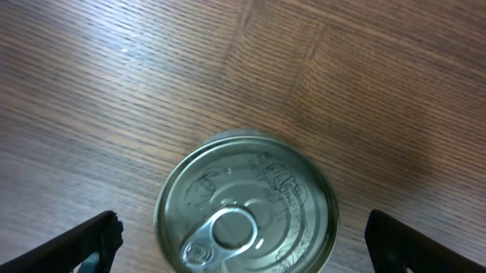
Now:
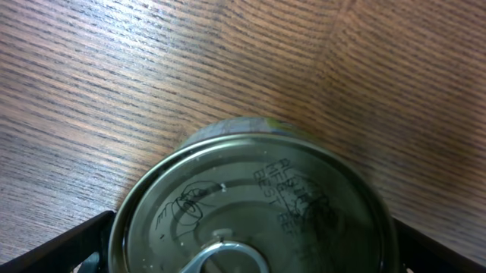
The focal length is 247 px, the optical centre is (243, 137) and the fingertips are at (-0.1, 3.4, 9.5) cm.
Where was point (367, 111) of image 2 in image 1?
[326, 125]
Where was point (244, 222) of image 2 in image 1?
[241, 193]
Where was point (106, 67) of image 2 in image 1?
[146, 93]
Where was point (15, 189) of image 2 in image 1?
[71, 180]
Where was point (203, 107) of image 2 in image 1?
[213, 121]
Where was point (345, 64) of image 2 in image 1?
[309, 93]
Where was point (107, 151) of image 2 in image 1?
[142, 152]
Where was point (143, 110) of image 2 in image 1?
[171, 123]
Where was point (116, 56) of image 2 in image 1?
[154, 85]
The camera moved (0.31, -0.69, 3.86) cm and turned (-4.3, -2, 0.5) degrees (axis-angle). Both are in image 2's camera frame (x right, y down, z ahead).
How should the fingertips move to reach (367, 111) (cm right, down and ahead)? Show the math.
In image 1: (326, 125)
Lens distortion: small
Without the rotation = (326, 125) rotated by (4.3, 2, -0.5) degrees = (336, 105)
Shift in x = 336 - 367 = -31 px
Pixels from centre = 336 - 243 = 93 px
Depth = (focal length × move right - pixels from centre × move ahead) / shift = (247 × 0.31 - 93 × 3.86) / (-31) = (76.57 - 358.98) / (-31) = -282.41 / (-31) = 9.1 cm
Right of the camera = (x - centre x) × depth / focal length = (367 - 243) × 9.1 / 247 = 4.6 cm
Down from the camera = (y - centre y) × depth / focal length = (111 - 137) × 9.1 / 247 = -1.0 cm
Offset = (right, down, depth) - fingertips = (4.6, -1.0, 9.1) - (-0.1, 3.4, 9.5) = (4.7, -4.4, -0.4) cm
If I closed now, would that point be between the fingertips? no
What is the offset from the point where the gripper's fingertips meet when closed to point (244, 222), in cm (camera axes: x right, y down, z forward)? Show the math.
In image 1: (241, 193)
Lens distortion: small
Without the rotation = (241, 193) rotated by (4.3, 2, -0.5) degrees = (250, 174)
Shift in y = 174 - 222 = -48 px
Pixels from centre = 174 - 137 = 37 px
Depth = (focal length × move down - pixels from centre × move ahead) / shift = (247 × (-0.69) - 37 × 3.86) / (-48) = (-170.43 - 142.82) / (-48) = -313.25 / (-48) = 6.5 cm
Right of the camera = (x - centre x) × depth / focal length = (244 - 243) × 6.5 / 247 = 0.0 cm
Down from the camera = (y - centre y) × depth / focal length = (222 - 137) × 6.5 / 247 = 2.2 cm
Offset = (right, down, depth) - fingertips = (0.0, 2.2, 6.5) - (-0.1, 3.4, 9.5) = (0.1, -1.2, -3.0) cm
If I closed now, would that point be between the fingertips? no
